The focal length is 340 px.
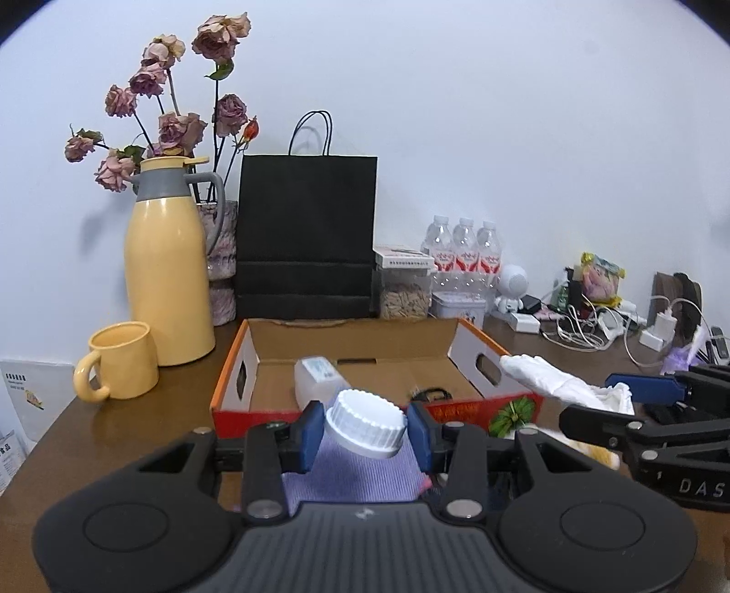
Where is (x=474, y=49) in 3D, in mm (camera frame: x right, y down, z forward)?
(264, -680, 580)

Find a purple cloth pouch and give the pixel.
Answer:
(351, 475)

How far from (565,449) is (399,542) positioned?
0.196 feet

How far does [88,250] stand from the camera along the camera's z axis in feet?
1.976

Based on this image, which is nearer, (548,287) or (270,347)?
(270,347)

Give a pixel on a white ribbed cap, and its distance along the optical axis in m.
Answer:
(366, 423), 0.137 m

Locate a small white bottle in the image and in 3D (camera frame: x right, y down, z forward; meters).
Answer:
[315, 377], at (-0.049, 0.047, 0.331)

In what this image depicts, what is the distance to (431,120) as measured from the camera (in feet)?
2.102

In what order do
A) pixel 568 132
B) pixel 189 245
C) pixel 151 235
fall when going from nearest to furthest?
pixel 151 235
pixel 189 245
pixel 568 132

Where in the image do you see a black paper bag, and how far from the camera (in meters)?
(306, 237), 0.593 meters

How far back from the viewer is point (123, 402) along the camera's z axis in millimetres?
354

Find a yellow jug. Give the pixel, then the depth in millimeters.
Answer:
(167,269), 414 millimeters

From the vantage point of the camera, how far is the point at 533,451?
3.25 inches

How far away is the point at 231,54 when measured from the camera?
329 mm

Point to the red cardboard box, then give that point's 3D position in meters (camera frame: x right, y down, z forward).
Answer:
(237, 379), at (-0.140, 0.055, 0.351)

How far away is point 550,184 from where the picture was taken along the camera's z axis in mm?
730

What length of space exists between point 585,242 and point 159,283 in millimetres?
1015

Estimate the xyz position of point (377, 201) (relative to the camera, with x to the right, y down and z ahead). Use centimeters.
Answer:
(2.6, -27.3, 69.3)

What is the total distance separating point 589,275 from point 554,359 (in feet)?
1.369

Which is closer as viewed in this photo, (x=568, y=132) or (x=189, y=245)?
(x=189, y=245)

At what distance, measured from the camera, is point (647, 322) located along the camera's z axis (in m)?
0.933

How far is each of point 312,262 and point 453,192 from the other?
36.5 cm

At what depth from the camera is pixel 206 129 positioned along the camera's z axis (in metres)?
0.573
